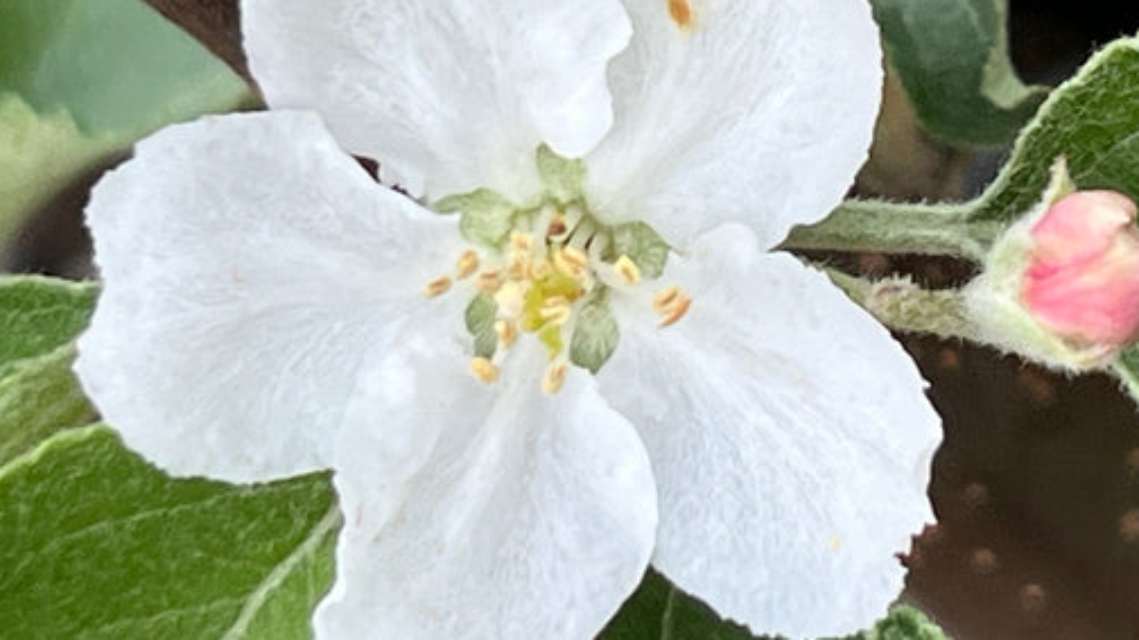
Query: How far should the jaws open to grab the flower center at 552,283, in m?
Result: 0.012 m
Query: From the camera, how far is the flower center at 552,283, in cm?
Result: 14.7 cm
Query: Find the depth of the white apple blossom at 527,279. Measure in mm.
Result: 146 mm
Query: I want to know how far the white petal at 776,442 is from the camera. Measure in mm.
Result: 142 mm
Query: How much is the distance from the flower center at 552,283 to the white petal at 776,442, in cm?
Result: 1.3 cm
